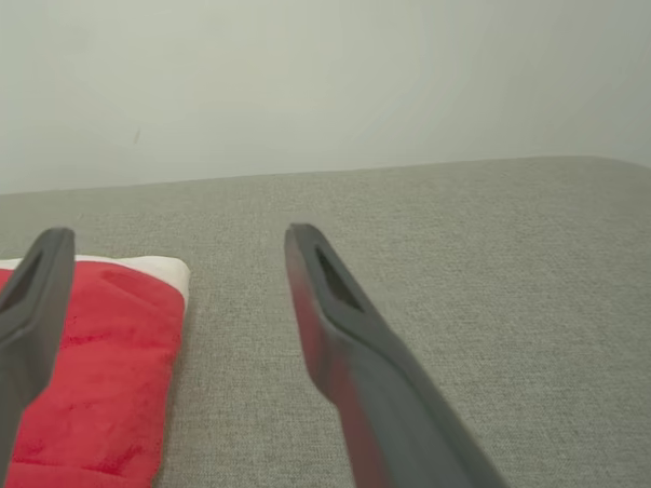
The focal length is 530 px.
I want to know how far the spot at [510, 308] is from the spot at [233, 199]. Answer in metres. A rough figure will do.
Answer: approximately 0.22 m
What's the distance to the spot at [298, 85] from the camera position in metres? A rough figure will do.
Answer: approximately 0.61 m
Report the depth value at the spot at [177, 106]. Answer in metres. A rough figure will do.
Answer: approximately 0.60 m
